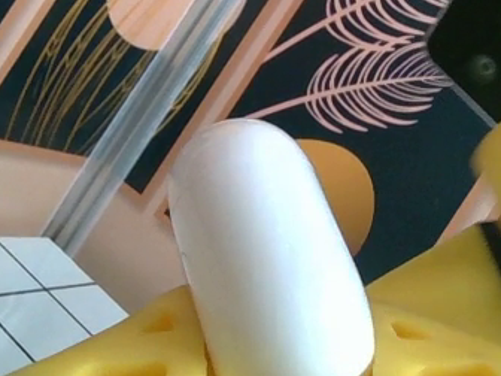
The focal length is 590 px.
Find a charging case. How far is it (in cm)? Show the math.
Location: (270, 278)
Edge pixels: (194, 299), (350, 253)
Apparent size = √((350 - 194)² + (299 - 253)²) = 163 px
Real size ≈ 2.0 cm
Distance = focal length × real size / apparent size = 590 × 2.0 / 163 = 7.2 cm
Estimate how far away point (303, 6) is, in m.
0.788
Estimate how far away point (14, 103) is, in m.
0.627
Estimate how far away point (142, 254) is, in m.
0.788
